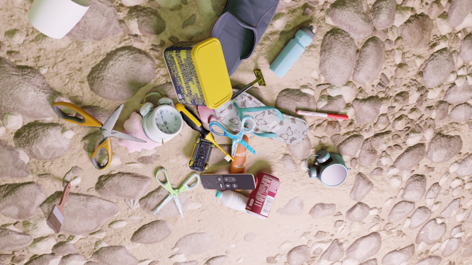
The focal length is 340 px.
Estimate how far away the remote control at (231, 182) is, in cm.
87.2
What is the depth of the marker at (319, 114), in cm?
86.0
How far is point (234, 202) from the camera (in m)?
0.902
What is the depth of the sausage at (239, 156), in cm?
86.7
